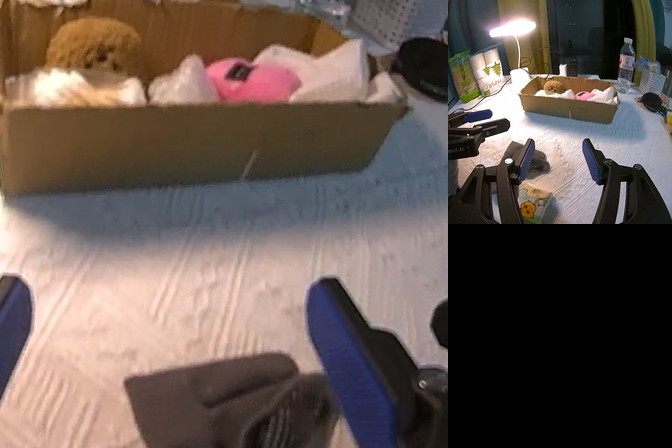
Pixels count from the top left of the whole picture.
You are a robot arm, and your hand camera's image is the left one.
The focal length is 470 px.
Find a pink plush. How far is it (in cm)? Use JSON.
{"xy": [248, 76], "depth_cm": 31.9}
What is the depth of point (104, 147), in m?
0.235
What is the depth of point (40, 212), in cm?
24.7
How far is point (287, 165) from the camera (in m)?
0.293
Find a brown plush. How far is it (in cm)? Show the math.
Location: (92, 47)
Endpoints: (50, 39), (139, 50)
Span in the image = √((139 - 50)² + (50 - 39)²) = 90 px
True span ≈ 6.1 cm
Distance from the camera = focal length · true span / span in the image = 470 · 6.1 / 90 = 31.9 cm
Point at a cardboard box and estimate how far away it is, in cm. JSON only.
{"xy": [192, 138], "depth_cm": 24.6}
